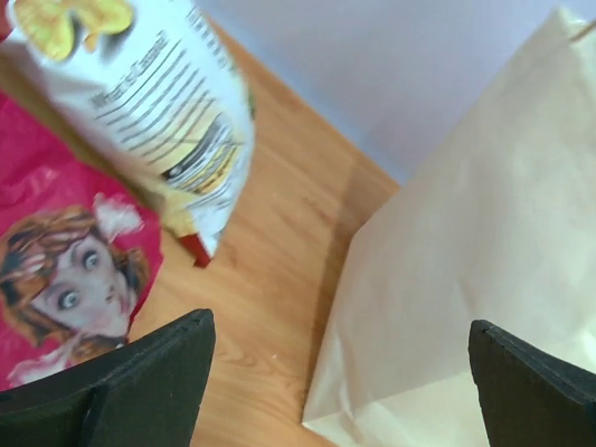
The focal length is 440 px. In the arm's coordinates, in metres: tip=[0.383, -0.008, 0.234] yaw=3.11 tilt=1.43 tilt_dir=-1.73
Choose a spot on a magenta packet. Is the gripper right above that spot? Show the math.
Magenta packet: pixel (46, 257)
Spot straight below the gripper: (134, 414)
Gap right in the picture ≈ -0.084 m
Gap up in the picture ≈ 0.067 m
Picture right, in the arm's axes = (cos(yaw), sin(yaw)) = (cos(3.11), sin(3.11)) = (-1.000, 0.032)
Picture up, in the arm's axes = (-sin(yaw), cos(yaw)) = (-0.032, -1.000)
Move = gap right · picture right + gap up · picture up = -0.084 · (-1.000, 0.032) + 0.067 · (-0.032, -1.000) = (0.082, -0.070) m
Goal = tip + move = (0.383, -0.008) + (0.082, -0.070) = (0.465, -0.078) m
Distance to move = √(0.082² + (-0.070)²) = 0.108 m
Lined up (within 0.02 m)? 0.108 ≥ 0.02, so no
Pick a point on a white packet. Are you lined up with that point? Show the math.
White packet: pixel (162, 101)
Spot straight below the gripper: (134, 414)
Gap right in the picture ≈ -0.059 m (as if seen from straight overhead; perspective puts the point's pixel right of the landing spot)
Gap up in the picture ≈ 0.169 m
Picture right, in the arm's axes = (cos(yaw), sin(yaw)) = (cos(3.11), sin(3.11)) = (-1.000, 0.032)
Picture up, in the arm's axes = (-sin(yaw), cos(yaw)) = (-0.032, -1.000)
Move = gap right · picture right + gap up · picture up = -0.059 · (-1.000, 0.032) + 0.169 · (-0.032, -1.000) = (0.054, -0.171) m
Goal = tip + move = (0.383, -0.008) + (0.054, -0.171) = (0.437, -0.179) m
Distance to move = √(0.054² + (-0.171)²) = 0.179 m
Lined up (within 0.02 m)? 0.179 ≥ 0.02, so no
